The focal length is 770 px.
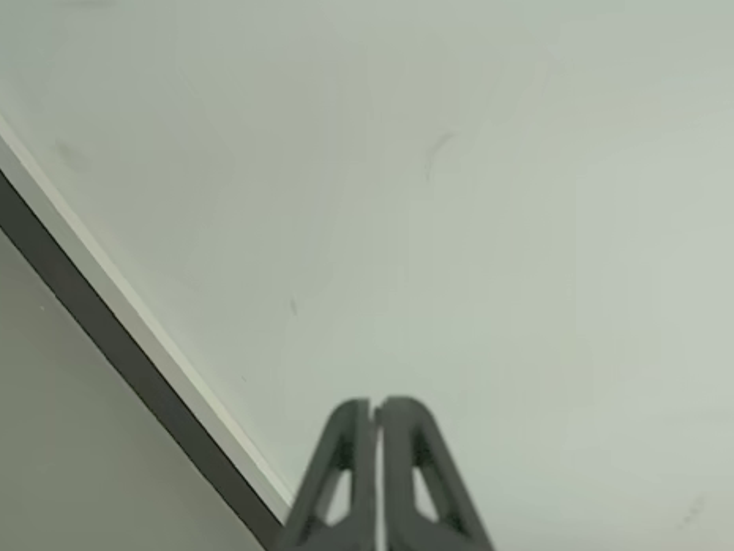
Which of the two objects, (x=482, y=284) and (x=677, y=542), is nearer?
(x=482, y=284)

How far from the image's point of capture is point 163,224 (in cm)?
65.3

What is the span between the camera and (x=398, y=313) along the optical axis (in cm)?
65.9

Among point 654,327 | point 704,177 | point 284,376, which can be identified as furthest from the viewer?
point 284,376

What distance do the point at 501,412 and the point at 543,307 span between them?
4.64 inches

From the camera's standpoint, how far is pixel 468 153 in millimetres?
583

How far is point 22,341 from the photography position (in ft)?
2.12

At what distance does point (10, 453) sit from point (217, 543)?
0.25 m

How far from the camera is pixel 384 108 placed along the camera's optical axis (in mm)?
577

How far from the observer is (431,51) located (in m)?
0.55

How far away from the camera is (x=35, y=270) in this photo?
0.69 meters

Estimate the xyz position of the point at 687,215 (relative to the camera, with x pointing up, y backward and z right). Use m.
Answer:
(0.043, -0.579, 0.238)

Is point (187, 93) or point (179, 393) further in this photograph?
point (179, 393)

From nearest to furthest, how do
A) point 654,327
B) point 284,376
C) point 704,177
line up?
point 704,177, point 654,327, point 284,376

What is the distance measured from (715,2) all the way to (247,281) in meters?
0.41

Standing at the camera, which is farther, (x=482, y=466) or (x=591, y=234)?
(x=482, y=466)

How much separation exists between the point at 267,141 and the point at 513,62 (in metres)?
0.19

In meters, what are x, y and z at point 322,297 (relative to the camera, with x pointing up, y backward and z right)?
(-0.020, -0.663, -0.038)

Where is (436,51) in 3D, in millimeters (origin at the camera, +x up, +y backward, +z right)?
(154, -553, 48)

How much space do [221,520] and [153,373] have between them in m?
0.18

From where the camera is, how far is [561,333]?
64.4 cm

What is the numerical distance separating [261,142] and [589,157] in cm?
24.5

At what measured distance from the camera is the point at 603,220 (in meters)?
0.59
